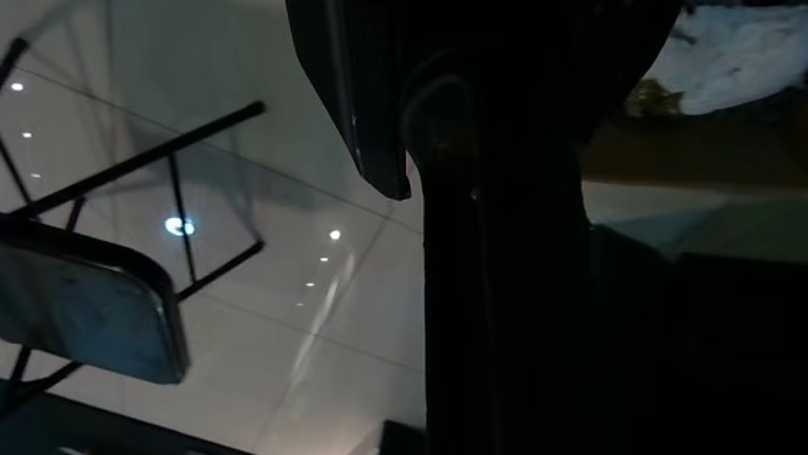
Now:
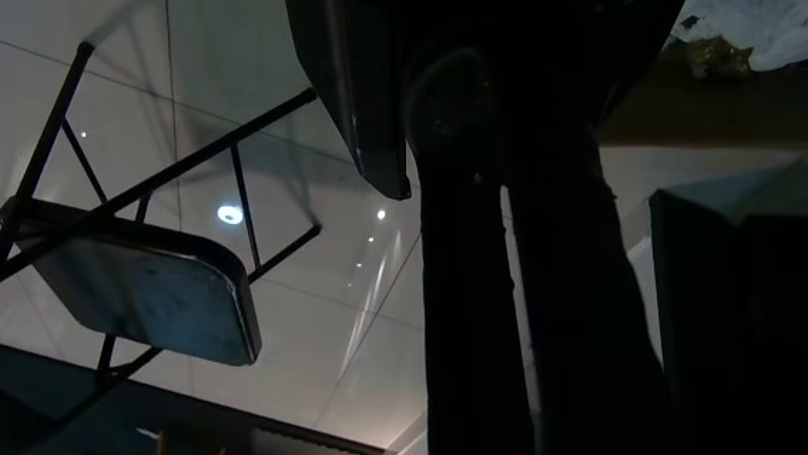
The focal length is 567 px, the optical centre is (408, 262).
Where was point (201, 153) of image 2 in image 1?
[135, 161]
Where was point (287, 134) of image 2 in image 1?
[231, 147]
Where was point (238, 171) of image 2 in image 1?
[176, 182]
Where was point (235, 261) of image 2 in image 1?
[162, 275]
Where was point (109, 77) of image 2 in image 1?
[44, 76]
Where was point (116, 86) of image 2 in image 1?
[51, 86]
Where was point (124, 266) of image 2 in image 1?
[42, 274]
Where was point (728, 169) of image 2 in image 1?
[664, 207]
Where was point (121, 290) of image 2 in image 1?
[39, 299]
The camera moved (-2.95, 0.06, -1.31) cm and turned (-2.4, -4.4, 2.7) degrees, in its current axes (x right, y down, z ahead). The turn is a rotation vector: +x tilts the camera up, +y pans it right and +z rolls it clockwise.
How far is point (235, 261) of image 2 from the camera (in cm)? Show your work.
In image 1: (162, 275)
Lens distortion: small
Without the rotation = (162, 275) rotated by (2.4, 4.4, -2.7) degrees = (213, 261)
Shift in x = 213 - 235 = -22 px
Pixels from centre = 213 - 408 = -195 px
Depth = (focal length * move right - pixels from centre * move ahead) / shift = (567 * (-2.95) - (-195) * (-1.31)) / (-22) = (-1672.65 - 255.45) / (-22) = -1928.1 / (-22) = 87.6 cm
